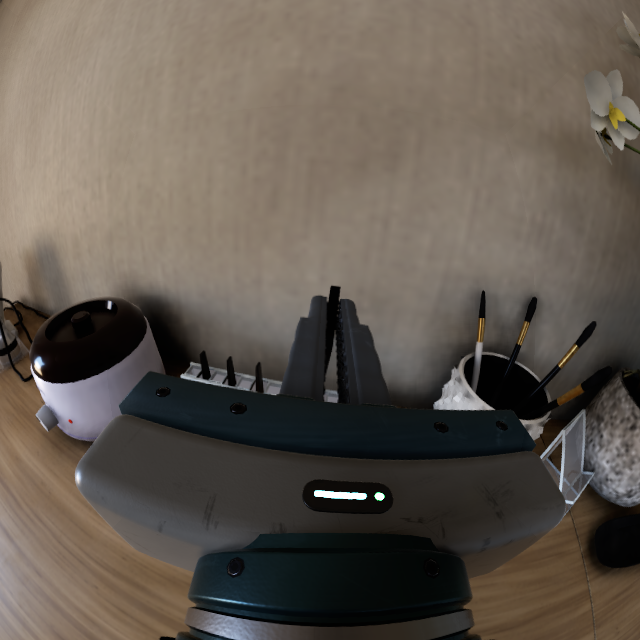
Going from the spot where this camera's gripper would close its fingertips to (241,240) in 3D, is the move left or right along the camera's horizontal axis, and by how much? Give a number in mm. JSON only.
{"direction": "left", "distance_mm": 91}

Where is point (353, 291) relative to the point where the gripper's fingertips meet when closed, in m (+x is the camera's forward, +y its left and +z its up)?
(0.069, -0.025, 0.023)

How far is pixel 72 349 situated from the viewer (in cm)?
18.8

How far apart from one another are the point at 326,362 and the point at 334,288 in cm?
6.1

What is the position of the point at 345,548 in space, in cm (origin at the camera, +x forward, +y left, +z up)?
(3.4, -0.4, -3.7)

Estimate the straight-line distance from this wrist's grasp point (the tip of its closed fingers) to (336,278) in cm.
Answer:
7.6

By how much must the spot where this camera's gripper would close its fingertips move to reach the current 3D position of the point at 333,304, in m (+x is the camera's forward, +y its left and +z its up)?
(-0.008, -0.001, 0.005)

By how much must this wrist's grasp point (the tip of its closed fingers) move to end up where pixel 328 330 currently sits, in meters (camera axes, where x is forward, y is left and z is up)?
(-0.001, 0.002, -0.014)

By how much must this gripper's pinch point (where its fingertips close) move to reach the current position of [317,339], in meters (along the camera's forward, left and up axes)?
(-0.071, 0.010, -0.016)

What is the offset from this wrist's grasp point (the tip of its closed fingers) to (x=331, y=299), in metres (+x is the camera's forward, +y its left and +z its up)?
(-0.009, 0.000, 0.009)

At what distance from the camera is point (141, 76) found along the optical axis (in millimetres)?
189

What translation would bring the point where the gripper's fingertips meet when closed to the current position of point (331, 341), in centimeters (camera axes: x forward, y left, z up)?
(0.2, 0.0, -2.2)

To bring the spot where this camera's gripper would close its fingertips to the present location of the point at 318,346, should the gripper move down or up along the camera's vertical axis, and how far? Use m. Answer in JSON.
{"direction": "down", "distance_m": 0.019}

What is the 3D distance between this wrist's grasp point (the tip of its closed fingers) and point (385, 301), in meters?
0.09

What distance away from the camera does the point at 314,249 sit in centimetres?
26.4

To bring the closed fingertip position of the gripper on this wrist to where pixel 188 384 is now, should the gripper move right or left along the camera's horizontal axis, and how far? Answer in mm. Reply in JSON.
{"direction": "left", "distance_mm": 49}

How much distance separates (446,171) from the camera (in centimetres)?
20.6

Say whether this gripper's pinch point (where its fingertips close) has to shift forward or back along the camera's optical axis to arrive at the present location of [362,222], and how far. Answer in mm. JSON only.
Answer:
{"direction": "forward", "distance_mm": 36}
